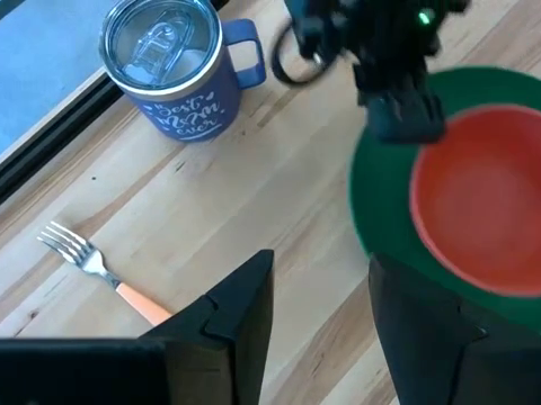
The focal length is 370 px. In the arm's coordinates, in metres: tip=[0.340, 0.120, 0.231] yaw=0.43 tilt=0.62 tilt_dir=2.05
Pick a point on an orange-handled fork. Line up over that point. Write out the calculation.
Orange-handled fork: at (100, 273)
Going straight down, the gripper lands at: (315, 294)
Error right in the picture ≈ -0.210 m
Error up in the picture ≈ 0.018 m
Picture right, in the arm's axes = (cos(yaw), sin(yaw)) = (cos(0.43), sin(0.43)) = (0.909, 0.417)
Picture up, in the arm's axes = (-sin(yaw), cos(yaw)) = (-0.417, 0.909)
Move = error right * picture right + error up * picture up = -0.210 * (0.909, 0.417) + 0.018 * (-0.417, 0.909) = (-0.198, -0.071) m
New position = tip + move = (0.340, 0.120) + (-0.198, -0.071) = (0.142, 0.049) m
Length of the move = sqrt((-0.198)^2 + (-0.071)^2) = 0.210 m
Lined up already (within 0.02 m)? 0.210 >= 0.02, so no
